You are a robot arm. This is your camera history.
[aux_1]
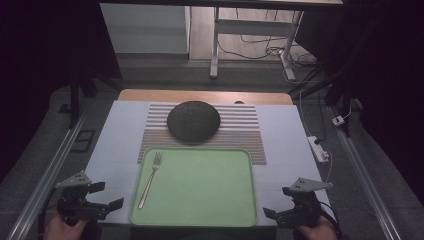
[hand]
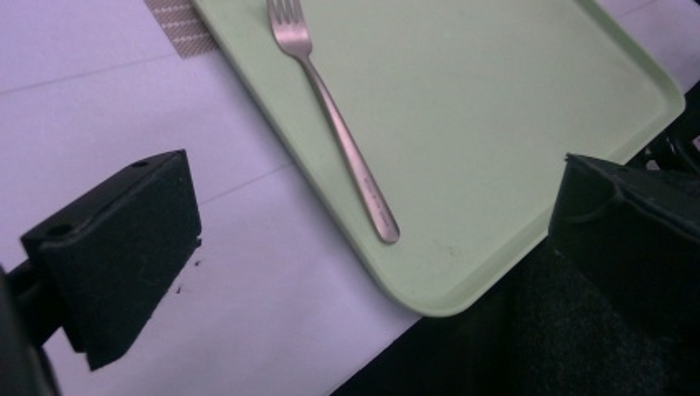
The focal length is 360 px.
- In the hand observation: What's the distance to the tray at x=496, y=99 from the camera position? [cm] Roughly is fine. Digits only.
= 27
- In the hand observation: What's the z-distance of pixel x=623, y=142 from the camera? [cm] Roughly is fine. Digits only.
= 29
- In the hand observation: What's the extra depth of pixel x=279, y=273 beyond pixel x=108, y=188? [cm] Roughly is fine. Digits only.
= 10
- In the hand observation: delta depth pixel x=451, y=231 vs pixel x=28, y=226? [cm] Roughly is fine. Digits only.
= 6
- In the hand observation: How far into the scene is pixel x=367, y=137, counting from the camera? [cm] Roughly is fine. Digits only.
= 22
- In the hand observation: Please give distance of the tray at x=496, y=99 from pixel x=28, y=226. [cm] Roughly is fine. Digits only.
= 28
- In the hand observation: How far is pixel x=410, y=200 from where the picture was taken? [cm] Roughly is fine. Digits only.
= 21
